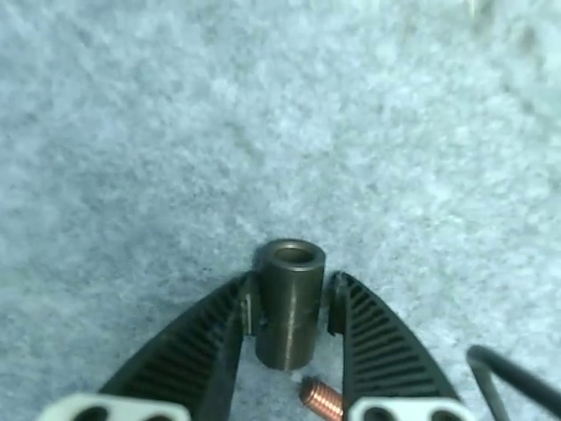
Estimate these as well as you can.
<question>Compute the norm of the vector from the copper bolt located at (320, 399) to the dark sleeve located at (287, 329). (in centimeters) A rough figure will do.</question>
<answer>About 4 cm apart.</answer>
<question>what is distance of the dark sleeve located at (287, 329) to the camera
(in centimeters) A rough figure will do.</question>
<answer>Its depth is about 11 cm.</answer>
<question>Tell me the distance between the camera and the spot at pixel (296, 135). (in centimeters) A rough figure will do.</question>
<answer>Its depth is about 10 cm.</answer>
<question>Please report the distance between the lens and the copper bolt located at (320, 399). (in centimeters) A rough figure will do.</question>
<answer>It's about 13 cm away.</answer>
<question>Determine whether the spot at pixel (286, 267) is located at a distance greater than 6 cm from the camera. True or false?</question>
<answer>true</answer>
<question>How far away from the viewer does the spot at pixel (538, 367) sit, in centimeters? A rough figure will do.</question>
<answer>The spot at pixel (538, 367) sits about 13 cm away.</answer>
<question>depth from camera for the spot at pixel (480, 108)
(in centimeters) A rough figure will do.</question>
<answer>Close to 10 cm.</answer>
